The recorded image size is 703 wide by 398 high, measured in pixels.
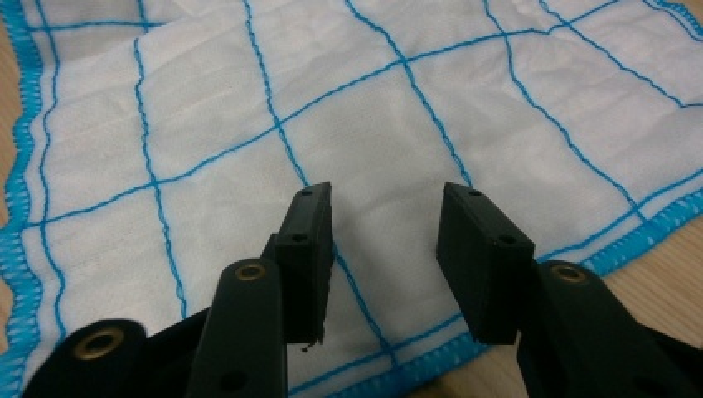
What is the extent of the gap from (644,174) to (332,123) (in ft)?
0.420

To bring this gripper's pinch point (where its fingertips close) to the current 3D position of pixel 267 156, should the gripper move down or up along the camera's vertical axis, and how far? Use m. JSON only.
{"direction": "up", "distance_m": 0.025}

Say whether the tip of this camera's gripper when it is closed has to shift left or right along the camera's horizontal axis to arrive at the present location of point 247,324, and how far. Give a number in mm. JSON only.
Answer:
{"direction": "left", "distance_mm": 25}

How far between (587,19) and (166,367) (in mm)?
220

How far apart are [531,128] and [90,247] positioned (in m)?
0.188

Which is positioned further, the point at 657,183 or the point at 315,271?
the point at 657,183

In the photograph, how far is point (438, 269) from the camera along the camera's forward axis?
0.123m

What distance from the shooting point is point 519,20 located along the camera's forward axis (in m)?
0.177

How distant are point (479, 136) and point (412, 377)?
0.342 ft

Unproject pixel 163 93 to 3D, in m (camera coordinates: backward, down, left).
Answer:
(-0.184, -0.054, 0.096)

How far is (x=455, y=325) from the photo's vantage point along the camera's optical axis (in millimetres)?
109

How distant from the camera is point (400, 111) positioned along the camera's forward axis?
0.542 ft

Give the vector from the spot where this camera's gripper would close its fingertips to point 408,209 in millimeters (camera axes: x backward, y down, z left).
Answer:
(-22, -2, -13)

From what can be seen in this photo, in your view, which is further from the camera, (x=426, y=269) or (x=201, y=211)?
(x=201, y=211)

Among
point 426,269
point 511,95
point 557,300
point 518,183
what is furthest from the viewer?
point 511,95

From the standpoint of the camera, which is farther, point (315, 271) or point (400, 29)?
point (400, 29)

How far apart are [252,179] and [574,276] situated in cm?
12.4

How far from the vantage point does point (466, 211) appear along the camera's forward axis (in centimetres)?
8.4

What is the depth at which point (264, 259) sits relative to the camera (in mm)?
72

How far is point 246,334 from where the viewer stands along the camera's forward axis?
2.15 inches

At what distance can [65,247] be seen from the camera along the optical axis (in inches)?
5.45

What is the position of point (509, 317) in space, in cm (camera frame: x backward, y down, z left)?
(-7.6, 2.5, -3.3)

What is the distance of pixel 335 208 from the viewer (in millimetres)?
141

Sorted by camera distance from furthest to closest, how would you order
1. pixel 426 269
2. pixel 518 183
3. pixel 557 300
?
pixel 518 183 → pixel 426 269 → pixel 557 300

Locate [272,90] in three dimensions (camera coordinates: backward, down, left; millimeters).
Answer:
(-175, -53, 38)

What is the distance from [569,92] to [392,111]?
0.267 feet

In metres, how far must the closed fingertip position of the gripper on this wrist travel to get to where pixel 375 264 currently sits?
0.021
